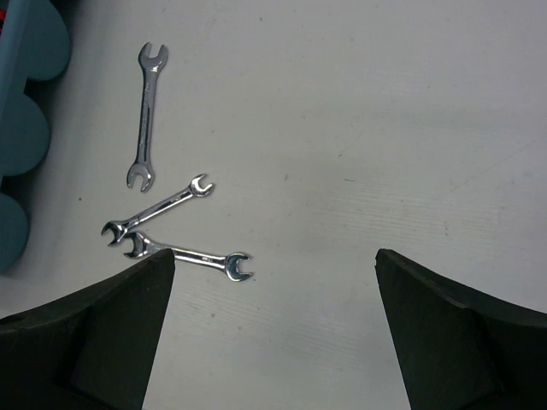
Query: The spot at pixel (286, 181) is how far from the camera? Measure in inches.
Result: 13.4
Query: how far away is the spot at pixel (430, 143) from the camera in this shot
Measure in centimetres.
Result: 30.7
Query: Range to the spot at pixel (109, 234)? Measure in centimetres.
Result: 38.8
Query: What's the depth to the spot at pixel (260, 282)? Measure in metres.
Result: 0.333
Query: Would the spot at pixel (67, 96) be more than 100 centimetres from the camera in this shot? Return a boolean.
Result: false
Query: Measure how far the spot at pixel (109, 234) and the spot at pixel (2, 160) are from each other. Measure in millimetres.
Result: 140
